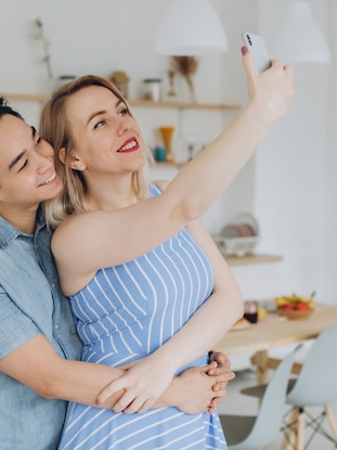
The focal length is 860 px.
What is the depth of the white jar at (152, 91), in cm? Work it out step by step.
Edge pixels: (152, 78), (152, 101)
Real span ≈ 15.9 cm
Span in pixels = 101 − 78 = 23 px
Distance from the camera = focal length × real span / span in pixels = 860 × 15.9 / 23 = 594.5 cm
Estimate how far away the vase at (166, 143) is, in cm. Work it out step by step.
Edge pixels: (166, 125), (166, 162)
Real span ≈ 25.2 cm
Span in pixels = 162 − 125 = 37 px
Distance from the camera = focal length × real span / span in pixels = 860 × 25.2 / 37 = 585.7 cm
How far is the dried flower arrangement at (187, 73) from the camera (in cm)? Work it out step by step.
Edge pixels: (195, 56), (193, 101)
Real span ≈ 31.7 cm
Span in pixels = √((195 − 193)² + (101 − 56)²) = 45 px
Distance from the camera = focal length × real span / span in pixels = 860 × 31.7 / 45 = 605.8 cm
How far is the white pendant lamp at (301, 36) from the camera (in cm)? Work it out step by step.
Edge pixels: (301, 0), (301, 63)
Real span ≈ 28.7 cm
Span in pixels = 63 − 0 = 63 px
Distance from the camera = focal length × real span / span in pixels = 860 × 28.7 / 63 = 391.8 cm
